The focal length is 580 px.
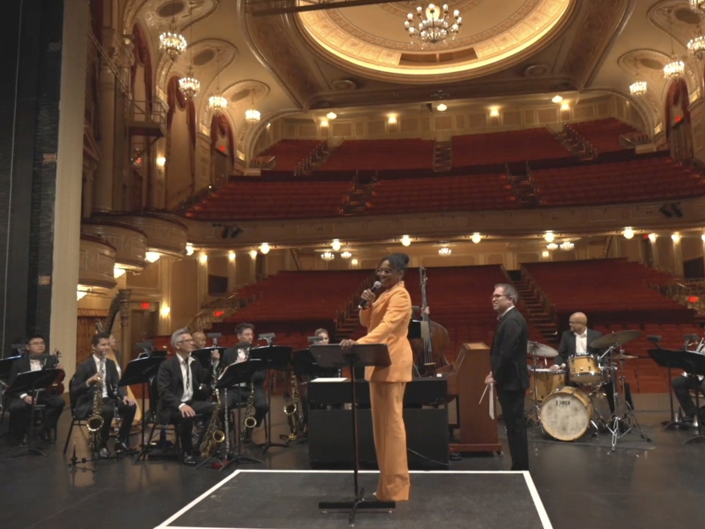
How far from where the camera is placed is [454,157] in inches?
937

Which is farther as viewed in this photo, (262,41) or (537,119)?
(537,119)

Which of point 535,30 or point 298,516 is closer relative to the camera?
point 298,516

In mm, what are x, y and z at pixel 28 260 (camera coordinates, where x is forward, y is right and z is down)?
(9065, -4723, -62)

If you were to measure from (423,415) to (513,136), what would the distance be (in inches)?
857

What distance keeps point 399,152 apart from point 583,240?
8.63m

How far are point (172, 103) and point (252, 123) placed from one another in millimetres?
5660

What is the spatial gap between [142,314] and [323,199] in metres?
6.52

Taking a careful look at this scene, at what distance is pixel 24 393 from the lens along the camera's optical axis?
21.1 ft

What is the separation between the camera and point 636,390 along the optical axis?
943 cm

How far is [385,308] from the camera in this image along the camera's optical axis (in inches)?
132

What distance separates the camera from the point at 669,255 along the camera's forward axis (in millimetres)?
18448

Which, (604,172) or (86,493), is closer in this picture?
(86,493)

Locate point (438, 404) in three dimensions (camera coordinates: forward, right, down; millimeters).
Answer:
(4852, 735, 1182)

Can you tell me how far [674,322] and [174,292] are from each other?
47.2ft

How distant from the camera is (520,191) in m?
18.5

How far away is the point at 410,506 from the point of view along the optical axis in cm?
336

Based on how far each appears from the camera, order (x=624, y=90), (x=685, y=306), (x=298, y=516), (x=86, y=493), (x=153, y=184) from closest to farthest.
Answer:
1. (x=298, y=516)
2. (x=86, y=493)
3. (x=685, y=306)
4. (x=153, y=184)
5. (x=624, y=90)

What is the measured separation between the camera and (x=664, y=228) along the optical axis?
15.0m

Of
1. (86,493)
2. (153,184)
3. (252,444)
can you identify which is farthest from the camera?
(153,184)

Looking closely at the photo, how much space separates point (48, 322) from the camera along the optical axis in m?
8.97

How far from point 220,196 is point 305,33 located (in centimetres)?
604

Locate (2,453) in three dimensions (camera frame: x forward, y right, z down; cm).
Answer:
(618, -346, 188)
